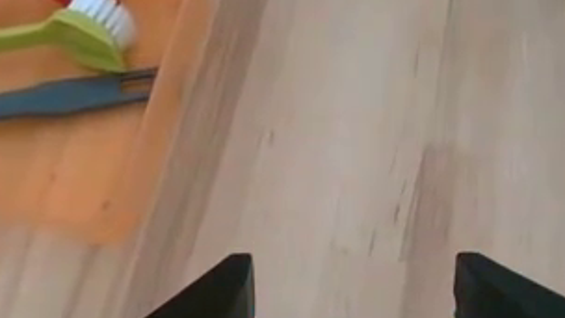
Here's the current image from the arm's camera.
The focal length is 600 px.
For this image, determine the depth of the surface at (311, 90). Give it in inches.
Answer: about 14.0 inches
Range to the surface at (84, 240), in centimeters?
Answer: about 31.7 centimeters
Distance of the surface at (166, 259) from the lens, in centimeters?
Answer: about 31.6 centimeters
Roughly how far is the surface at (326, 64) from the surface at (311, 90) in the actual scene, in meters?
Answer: about 0.020 meters
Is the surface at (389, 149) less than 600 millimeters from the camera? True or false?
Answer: true
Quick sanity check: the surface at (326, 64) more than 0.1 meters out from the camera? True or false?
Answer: true
